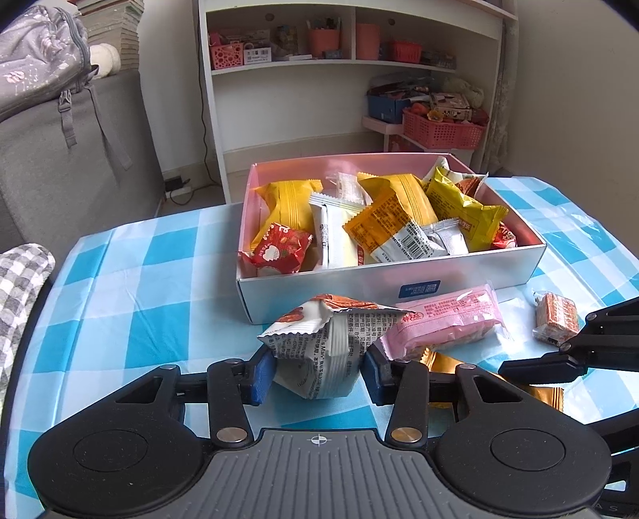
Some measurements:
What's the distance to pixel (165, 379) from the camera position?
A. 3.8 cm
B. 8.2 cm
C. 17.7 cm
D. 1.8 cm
B. 8.2 cm
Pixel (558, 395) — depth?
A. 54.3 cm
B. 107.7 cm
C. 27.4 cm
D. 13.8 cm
D. 13.8 cm
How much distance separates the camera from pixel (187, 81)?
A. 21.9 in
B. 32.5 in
B. 32.5 in
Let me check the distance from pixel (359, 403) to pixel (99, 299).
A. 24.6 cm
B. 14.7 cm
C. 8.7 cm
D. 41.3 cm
A. 24.6 cm
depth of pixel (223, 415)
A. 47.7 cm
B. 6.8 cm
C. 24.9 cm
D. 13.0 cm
B. 6.8 cm
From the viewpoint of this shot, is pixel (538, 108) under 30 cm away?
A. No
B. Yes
A. No
